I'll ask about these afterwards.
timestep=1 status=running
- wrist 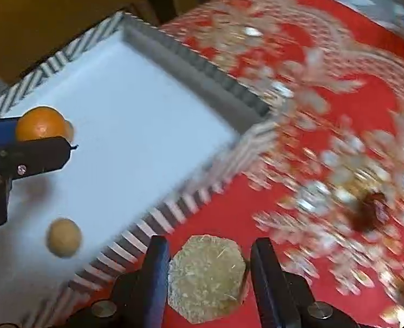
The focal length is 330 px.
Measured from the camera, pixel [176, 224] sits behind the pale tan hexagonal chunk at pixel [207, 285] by 120 millimetres.
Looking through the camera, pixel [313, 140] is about 248 millimetres away.
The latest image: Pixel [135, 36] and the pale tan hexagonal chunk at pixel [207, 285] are 305 millimetres apart.
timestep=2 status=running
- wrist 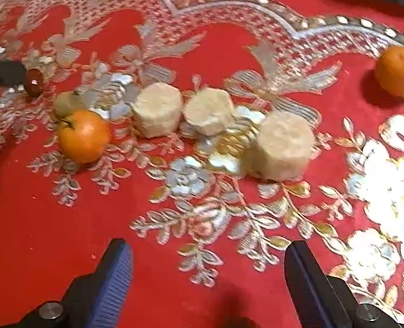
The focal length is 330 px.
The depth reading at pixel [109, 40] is 278 millimetres.
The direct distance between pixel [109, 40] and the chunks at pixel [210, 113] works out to 146 millimetres.
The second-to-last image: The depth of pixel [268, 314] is 83 millimetres.
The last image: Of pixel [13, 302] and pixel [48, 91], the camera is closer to pixel [13, 302].
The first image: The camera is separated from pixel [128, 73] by 328 millimetres.
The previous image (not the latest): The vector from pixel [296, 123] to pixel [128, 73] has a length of 178 millimetres.
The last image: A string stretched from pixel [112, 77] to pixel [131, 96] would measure 32 millimetres.
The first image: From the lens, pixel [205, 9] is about 369 millimetres away.
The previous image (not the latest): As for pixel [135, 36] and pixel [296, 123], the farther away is pixel [135, 36].
